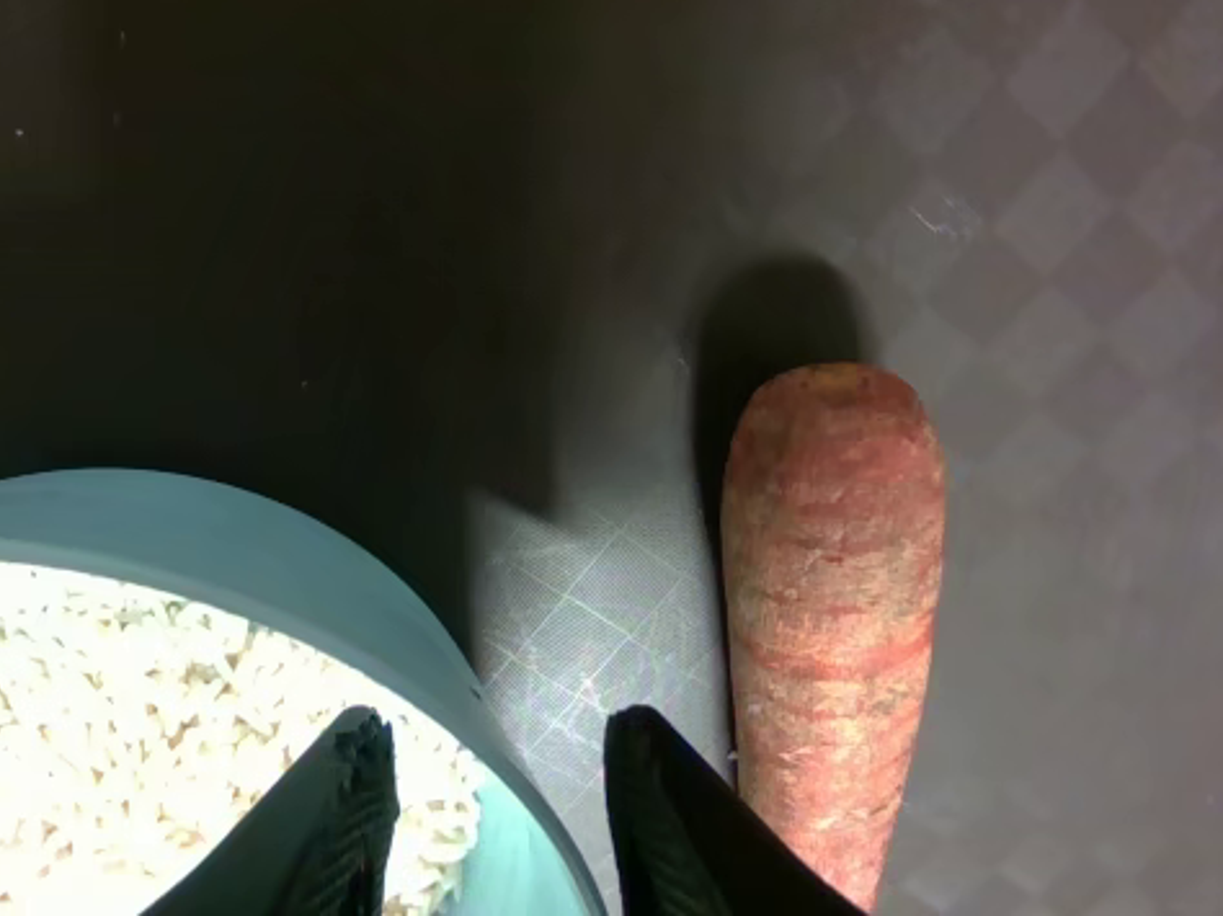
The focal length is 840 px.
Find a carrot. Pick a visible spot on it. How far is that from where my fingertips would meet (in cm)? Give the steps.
Where the fingertips would meet: pixel (482, 748), depth: about 9.5 cm
Carrot: pixel (832, 499), depth: about 9.4 cm
Forward = object depth - fingertip depth = 9.4 - 9.5 = -0.1 cm
Right of the fingertips: about 3.9 cm
Down from the fingertips: about -2.8 cm
Straight-line distance = sqrt(forward^2 + right^2 + down^2) = sqrt((-0.1)^2 + 3.9^2 + (-2.8)^2) = 4.8 cm
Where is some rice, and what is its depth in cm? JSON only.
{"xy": [29, 752], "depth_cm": 11.5}
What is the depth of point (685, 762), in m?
0.08
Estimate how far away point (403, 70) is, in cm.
9.7
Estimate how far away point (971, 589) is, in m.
0.13
